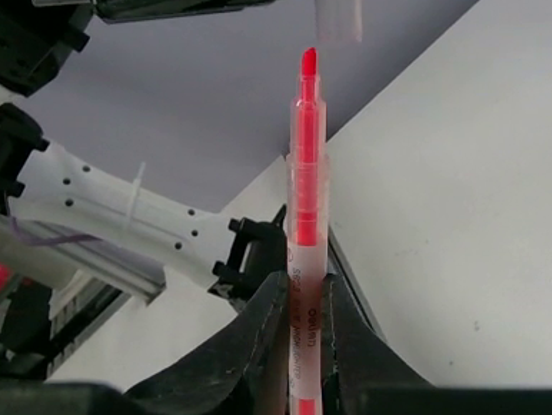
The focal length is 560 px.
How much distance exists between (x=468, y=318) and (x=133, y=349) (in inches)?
21.52

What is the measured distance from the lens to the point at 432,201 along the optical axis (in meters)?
0.604

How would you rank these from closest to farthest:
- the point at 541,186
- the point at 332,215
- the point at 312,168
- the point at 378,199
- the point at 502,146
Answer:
the point at 312,168
the point at 541,186
the point at 502,146
the point at 378,199
the point at 332,215

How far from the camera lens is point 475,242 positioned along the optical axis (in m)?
0.535

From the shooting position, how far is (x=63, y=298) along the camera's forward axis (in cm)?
115.1

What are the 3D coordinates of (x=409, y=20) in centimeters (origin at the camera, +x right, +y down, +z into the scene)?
(18.8, -26.2, 77.7)

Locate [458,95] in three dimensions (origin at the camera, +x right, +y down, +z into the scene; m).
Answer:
(0.221, -0.136, 0.663)

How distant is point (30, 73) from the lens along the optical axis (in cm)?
30.3

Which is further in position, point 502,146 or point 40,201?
point 502,146

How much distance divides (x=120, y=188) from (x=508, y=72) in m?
0.441

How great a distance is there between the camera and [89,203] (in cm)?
50.8

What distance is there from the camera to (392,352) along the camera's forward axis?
0.091m

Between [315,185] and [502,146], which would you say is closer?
[315,185]

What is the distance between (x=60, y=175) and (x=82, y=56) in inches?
10.68

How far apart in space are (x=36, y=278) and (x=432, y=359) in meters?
0.889

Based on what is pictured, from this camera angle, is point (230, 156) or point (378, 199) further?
point (230, 156)

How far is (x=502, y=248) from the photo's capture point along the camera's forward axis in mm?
510

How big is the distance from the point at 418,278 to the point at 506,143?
17.0cm

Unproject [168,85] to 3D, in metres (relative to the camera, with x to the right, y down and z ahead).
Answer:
(-0.141, -0.161, 0.759)

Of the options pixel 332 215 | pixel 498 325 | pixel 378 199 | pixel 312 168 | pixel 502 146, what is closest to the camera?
pixel 312 168

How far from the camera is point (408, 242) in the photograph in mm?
598

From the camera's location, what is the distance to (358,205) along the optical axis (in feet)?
2.258

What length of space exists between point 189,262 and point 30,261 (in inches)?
27.59
